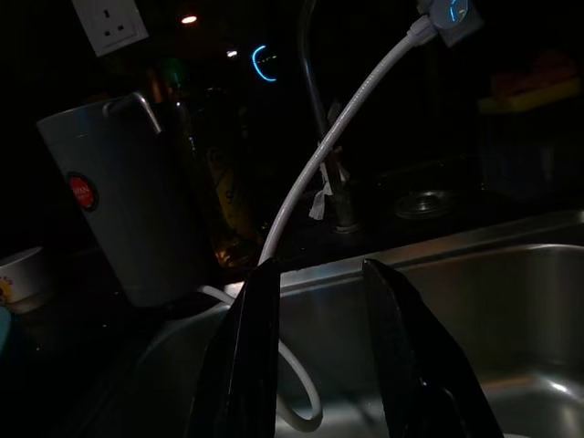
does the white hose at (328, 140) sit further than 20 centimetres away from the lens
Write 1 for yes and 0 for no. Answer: 1
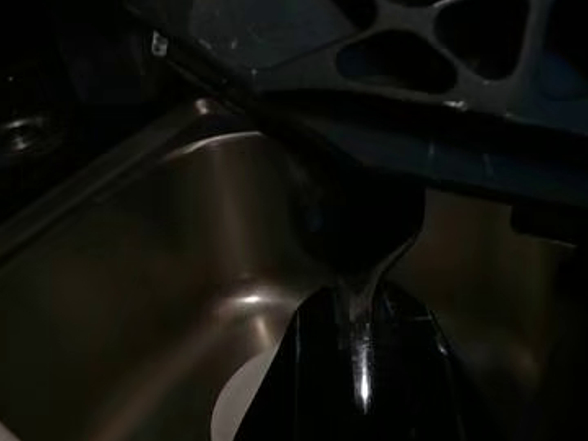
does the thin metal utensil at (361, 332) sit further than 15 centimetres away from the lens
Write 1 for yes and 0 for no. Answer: 0
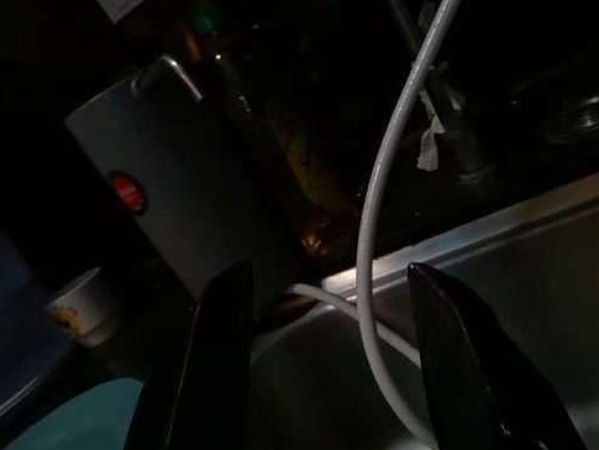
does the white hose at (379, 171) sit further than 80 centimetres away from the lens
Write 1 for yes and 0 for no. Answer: 0
